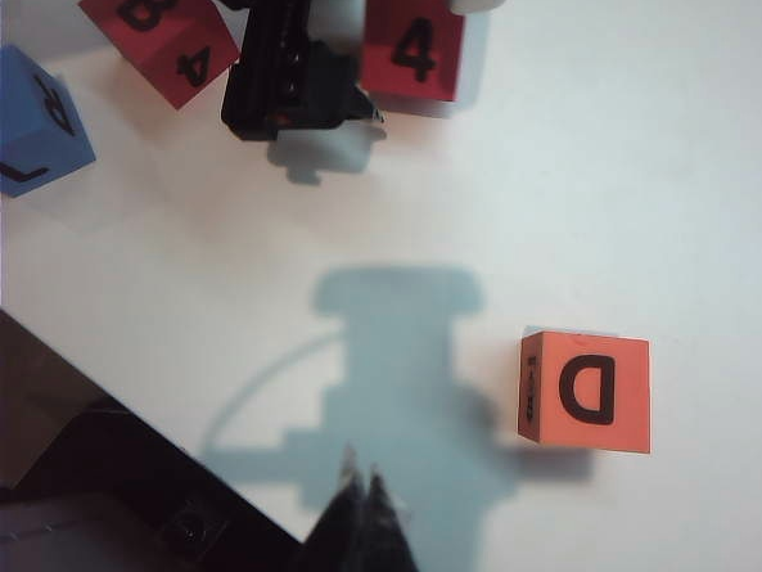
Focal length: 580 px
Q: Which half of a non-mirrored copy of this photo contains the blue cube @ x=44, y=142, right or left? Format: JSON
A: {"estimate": "left"}
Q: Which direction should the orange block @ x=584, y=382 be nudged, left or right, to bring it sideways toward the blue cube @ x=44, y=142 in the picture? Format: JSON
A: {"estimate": "left"}
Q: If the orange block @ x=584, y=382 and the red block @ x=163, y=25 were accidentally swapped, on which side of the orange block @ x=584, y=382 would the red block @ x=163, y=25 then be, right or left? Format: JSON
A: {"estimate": "right"}
